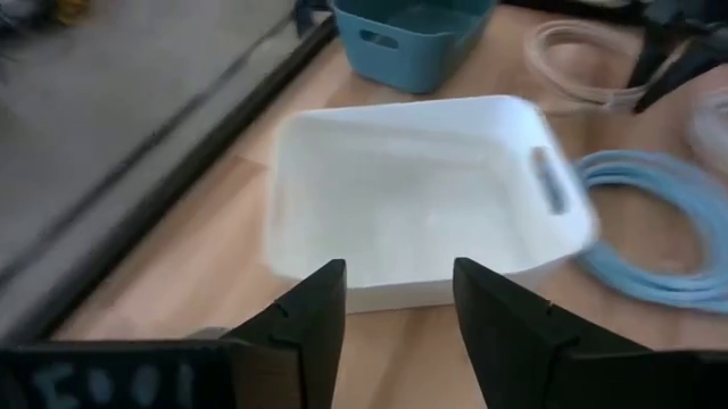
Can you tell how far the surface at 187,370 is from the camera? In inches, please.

The camera is 1.4 in from the surface at 187,370.

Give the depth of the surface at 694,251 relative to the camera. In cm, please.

28.2 cm, roughly.

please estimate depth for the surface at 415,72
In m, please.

I'd estimate 0.390 m.

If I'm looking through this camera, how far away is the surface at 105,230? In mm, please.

Approximately 313 mm.

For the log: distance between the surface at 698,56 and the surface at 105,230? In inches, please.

19.9 in

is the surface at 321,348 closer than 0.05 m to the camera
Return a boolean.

False

